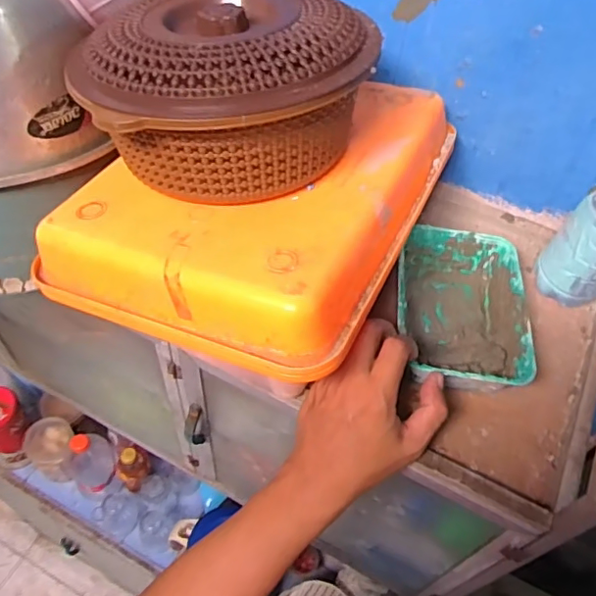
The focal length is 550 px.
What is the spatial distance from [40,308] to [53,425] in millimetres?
585

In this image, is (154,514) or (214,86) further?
(154,514)

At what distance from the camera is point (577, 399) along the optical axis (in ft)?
1.596

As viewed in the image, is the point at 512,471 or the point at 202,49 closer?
the point at 202,49

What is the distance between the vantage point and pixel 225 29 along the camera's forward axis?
39.7 centimetres

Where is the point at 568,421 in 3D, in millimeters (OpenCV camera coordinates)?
(234, 107, 475)

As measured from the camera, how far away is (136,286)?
0.395 m

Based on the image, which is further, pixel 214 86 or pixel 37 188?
pixel 37 188

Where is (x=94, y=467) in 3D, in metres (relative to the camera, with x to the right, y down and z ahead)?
(-0.415, 0.345, 1.119)

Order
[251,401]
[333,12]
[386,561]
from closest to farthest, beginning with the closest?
[333,12] < [251,401] < [386,561]

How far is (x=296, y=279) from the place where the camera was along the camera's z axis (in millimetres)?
355

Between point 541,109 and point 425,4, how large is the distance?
14.6 centimetres

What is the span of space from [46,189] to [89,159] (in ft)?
0.149

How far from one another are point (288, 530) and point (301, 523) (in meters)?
0.011

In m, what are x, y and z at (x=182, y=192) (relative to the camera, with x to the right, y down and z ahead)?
(-0.086, -0.079, 0.412)

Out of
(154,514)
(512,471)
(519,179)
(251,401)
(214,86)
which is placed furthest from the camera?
(154,514)

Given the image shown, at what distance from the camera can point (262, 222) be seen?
0.401 m

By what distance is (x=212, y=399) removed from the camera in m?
0.557

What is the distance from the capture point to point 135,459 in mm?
1070

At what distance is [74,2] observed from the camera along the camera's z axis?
0.433 m

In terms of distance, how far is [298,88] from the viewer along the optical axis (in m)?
0.352

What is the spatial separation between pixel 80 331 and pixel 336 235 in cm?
37.0

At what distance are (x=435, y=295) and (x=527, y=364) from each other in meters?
0.120
